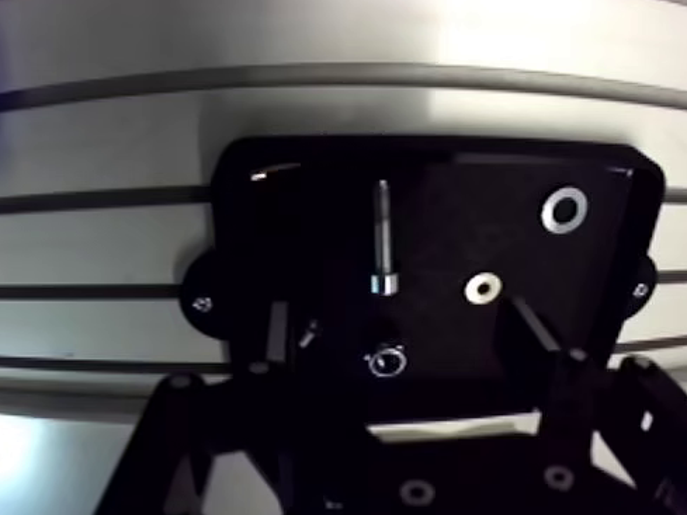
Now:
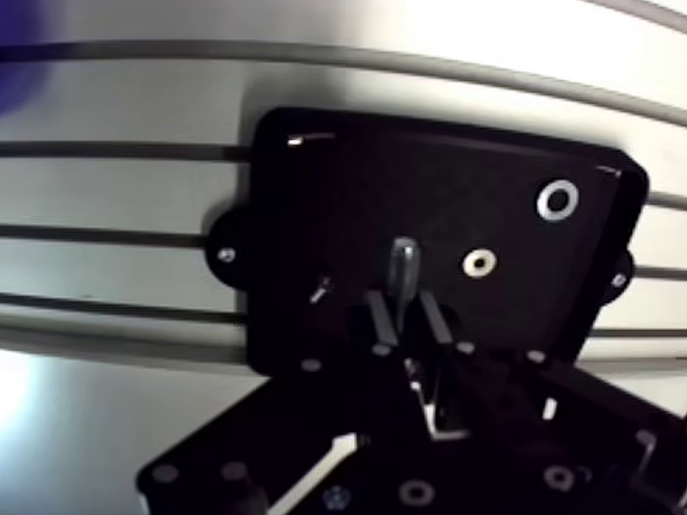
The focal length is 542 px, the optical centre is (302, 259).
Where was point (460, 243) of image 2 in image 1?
[458, 269]
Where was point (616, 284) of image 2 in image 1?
[638, 294]
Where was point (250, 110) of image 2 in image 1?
[210, 144]
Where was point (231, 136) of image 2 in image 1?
[193, 175]
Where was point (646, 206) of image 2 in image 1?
[664, 206]
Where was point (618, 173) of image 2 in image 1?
[630, 172]
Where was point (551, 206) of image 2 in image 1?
[557, 218]
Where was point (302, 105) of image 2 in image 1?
[266, 134]
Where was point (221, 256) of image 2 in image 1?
[197, 305]
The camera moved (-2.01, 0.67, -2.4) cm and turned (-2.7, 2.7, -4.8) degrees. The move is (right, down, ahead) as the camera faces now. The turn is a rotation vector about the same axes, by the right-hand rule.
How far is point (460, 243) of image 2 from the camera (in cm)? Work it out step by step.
In image 1: (458, 269)
Lens distortion: small
Without the rotation = (458, 269) rotated by (2.7, -2.7, 4.8) degrees = (430, 255)
Parallax in x = 430 - 460 = -30 px
Pixels from centre = 430 - 302 = 128 px
Depth = (focal length * move right - pixels from centre * move ahead) / parallax = (542 * (-2.01) - 128 * (-2.4)) / (-30) = (-1089.42 - (-307.2)) / (-30) = -782.22 / (-30) = 26.1 cm
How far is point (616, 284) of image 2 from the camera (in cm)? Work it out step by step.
In image 1: (638, 294)
Lens distortion: too large to triangulate
Depth ≈ 27.6 cm
